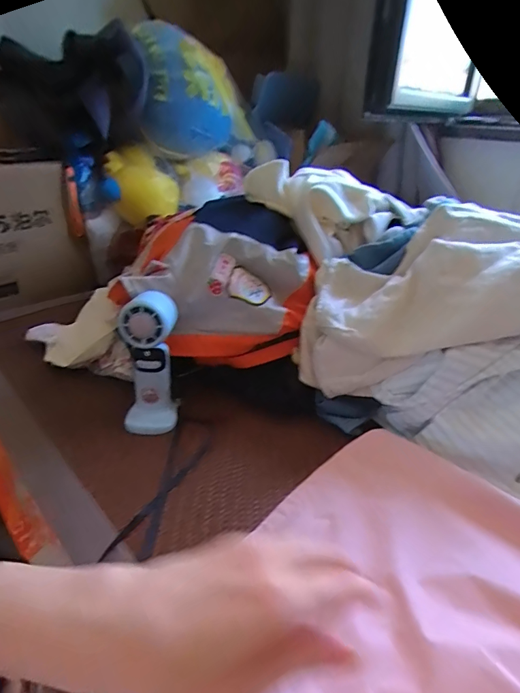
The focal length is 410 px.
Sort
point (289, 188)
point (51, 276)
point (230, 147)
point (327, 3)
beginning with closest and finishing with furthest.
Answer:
1. point (289, 188)
2. point (51, 276)
3. point (230, 147)
4. point (327, 3)

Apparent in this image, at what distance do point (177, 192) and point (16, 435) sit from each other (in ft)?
2.054

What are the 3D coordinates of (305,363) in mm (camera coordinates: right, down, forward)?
(62, 23, 548)

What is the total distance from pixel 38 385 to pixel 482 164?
129.7 centimetres

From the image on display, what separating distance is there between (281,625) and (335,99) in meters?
1.540

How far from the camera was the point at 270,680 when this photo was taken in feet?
0.638

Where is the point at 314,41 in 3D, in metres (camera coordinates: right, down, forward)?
(0.169, -0.951, 1.277)

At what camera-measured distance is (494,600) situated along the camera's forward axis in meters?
0.326

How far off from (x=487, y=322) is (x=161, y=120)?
767 mm

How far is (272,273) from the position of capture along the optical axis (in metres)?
0.554

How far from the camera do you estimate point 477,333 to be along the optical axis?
0.464 m

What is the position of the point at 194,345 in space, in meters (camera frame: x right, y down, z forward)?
(-0.089, -0.001, 0.555)

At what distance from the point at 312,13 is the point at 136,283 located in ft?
3.924

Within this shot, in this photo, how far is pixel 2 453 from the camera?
66.4 centimetres

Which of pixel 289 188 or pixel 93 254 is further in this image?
pixel 93 254

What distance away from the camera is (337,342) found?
19.94 inches

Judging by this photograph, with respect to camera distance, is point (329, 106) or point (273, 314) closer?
point (273, 314)

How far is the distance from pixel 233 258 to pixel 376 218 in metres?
0.229

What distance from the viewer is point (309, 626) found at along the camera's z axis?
0.201 m

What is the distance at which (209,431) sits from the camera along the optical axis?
0.522 metres

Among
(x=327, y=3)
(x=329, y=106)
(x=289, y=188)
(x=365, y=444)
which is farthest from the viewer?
(x=329, y=106)

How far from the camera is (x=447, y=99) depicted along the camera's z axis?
108.1 centimetres

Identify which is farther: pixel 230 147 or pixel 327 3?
pixel 327 3
